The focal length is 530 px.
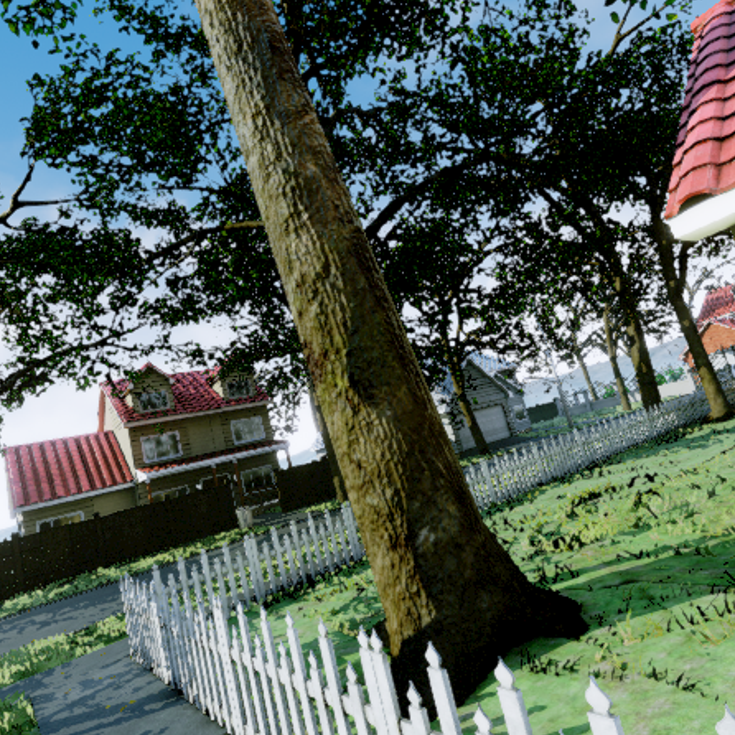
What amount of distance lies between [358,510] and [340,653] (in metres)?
1.55

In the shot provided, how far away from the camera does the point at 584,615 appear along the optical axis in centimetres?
482

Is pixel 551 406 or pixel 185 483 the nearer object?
pixel 185 483

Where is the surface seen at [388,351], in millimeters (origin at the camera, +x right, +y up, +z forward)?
(199, 157, 5054)

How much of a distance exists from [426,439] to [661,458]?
10053 millimetres

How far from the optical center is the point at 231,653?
438 centimetres

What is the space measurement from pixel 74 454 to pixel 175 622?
27045 mm

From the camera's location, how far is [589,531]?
7.53 m

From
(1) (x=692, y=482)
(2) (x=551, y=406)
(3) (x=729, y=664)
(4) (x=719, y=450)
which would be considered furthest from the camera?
(2) (x=551, y=406)

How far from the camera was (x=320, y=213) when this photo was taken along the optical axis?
5.36 meters

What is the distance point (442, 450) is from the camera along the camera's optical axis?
5.00m

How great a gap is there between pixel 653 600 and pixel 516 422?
138 ft

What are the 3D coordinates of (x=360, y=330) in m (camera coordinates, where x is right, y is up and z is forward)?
(-0.07, 0.36, 5.08)

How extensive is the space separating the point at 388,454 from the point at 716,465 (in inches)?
332

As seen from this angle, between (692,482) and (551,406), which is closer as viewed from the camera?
(692,482)

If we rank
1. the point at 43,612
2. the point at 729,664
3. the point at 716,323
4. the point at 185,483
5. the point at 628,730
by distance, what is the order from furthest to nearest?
the point at 716,323, the point at 185,483, the point at 43,612, the point at 729,664, the point at 628,730

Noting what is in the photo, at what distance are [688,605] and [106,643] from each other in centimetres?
891

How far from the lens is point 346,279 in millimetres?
5196

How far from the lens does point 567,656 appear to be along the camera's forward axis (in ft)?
13.7

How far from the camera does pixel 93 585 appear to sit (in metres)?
18.1

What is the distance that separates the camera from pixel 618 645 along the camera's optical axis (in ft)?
13.5

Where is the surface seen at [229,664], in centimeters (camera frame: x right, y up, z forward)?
(-112, -242, 440)

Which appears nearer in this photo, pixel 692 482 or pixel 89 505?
pixel 692 482
